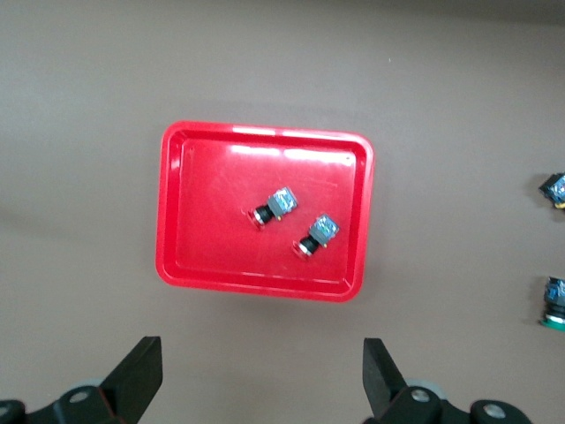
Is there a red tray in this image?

Yes.

